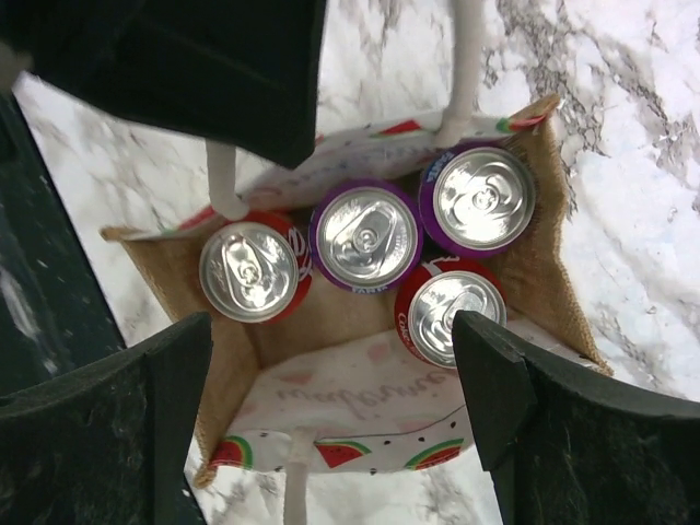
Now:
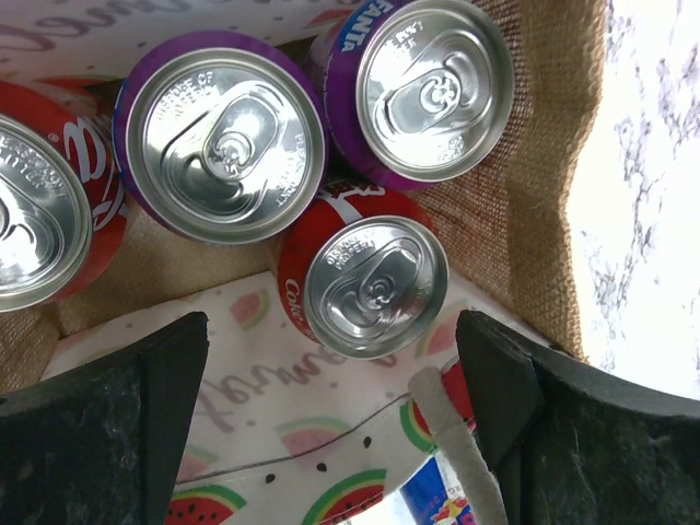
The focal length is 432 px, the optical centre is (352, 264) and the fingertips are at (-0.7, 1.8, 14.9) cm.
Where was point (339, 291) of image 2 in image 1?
[431, 319]
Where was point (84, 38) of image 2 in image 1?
[296, 188]
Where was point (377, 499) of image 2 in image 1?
[456, 454]
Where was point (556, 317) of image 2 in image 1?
[576, 332]
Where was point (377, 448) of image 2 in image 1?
[459, 428]
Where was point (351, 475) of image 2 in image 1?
[440, 442]
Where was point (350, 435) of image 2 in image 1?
[442, 422]
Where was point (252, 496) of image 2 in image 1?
[374, 449]
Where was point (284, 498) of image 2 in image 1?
[395, 452]
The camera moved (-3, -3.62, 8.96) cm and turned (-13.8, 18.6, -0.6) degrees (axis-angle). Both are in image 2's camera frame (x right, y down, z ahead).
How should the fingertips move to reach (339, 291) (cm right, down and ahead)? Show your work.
Match in image 1: (431, 319)
Lens distortion: small
Without the rotation = (431, 319) rotated by (13.8, -18.6, 0.6) degrees = (289, 214)
Parallax in y = 214 - 291 = -77 px
Pixels from centre = 214 - 264 = -50 px
Depth = (focal length · move down - pixels from centre · move ahead) / parallax = (432 · (-3.62) - (-50) · 8.96) / (-77) = (-1563.84 - (-448)) / (-77) = -1115.84 / (-77) = 14.5 cm
Right of the camera = (x - centre x) · depth / focal length = (339 - 352) · 14.5 / 432 = -0.4 cm
Down from the camera = (y - centre y) · depth / focal length = (291 - 264) · 14.5 / 432 = 0.9 cm
Offset = (right, down, depth) - fingertips = (-0.4, 0.9, 14.5) - (-0.7, 1.8, 14.9) = (0.3, -0.9, -0.4) cm
If I closed now, would that point be between the fingertips? yes
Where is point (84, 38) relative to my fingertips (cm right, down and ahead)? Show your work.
Match in image 1: (296, 188)
Lens distortion: too large to triangulate
Depth by eye ≈ 14.1 cm
Right of the camera ≈ -8.9 cm
Down from the camera ≈ -7.5 cm
Offset = (right, down, depth) - fingertips = (-8.9, -7.5, 14.1) - (-0.7, 1.8, 14.9) = (-8.2, -9.3, -0.8) cm
If I closed now, would that point be between the fingertips? no
